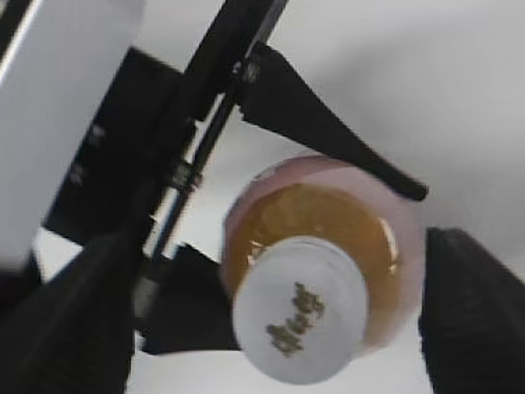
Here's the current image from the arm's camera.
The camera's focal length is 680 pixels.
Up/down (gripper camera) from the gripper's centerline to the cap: down
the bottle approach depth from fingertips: 3.2cm
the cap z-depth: 14.5cm
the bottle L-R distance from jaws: right by 1.1cm
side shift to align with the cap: right by 0.5cm
